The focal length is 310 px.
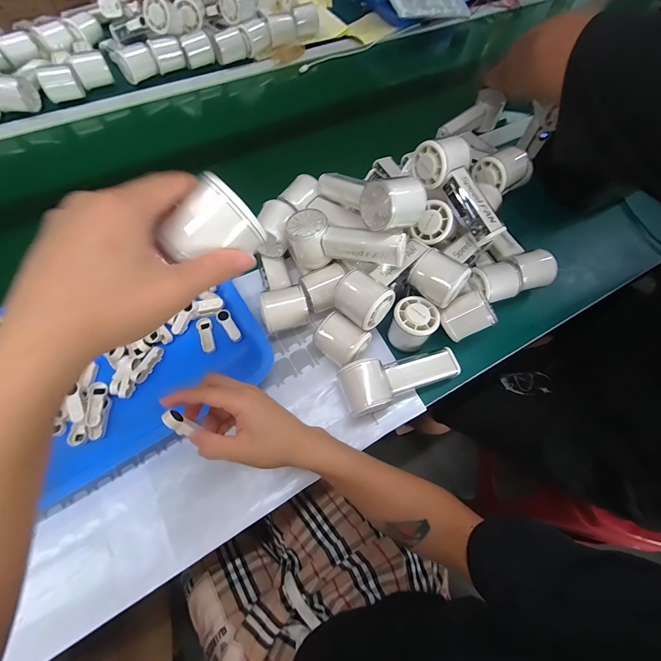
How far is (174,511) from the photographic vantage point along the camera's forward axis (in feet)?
1.132

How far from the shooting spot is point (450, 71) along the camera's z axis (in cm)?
100.7

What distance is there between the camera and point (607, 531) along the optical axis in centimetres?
64.2

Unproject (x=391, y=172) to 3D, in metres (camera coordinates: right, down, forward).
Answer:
(0.107, -0.278, 0.548)

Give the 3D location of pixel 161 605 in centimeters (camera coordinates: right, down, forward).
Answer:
(-37.1, 60.4, 68.2)

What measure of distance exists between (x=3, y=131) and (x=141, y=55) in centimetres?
31.8

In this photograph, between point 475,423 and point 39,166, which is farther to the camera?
point 39,166

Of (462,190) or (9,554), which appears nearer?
(9,554)

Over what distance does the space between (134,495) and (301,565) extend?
0.295 meters

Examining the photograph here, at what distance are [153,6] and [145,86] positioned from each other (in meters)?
0.141

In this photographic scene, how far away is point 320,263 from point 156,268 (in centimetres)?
27.8

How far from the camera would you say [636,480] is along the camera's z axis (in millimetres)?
484

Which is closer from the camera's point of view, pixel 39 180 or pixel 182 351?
pixel 182 351

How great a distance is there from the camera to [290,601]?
43.0 cm

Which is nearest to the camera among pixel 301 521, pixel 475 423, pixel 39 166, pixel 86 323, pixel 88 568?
pixel 86 323

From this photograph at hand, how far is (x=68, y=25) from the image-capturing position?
0.677 metres

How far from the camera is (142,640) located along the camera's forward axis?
62.7 cm

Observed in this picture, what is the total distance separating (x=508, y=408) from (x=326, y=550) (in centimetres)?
41.6

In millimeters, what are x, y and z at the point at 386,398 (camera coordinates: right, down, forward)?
(65, 80, 363)

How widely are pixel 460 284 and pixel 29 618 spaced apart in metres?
0.565

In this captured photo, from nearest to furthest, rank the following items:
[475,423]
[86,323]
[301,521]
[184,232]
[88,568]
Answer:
1. [86,323]
2. [184,232]
3. [88,568]
4. [301,521]
5. [475,423]

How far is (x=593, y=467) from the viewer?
1.710 feet

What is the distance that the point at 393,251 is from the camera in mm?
366
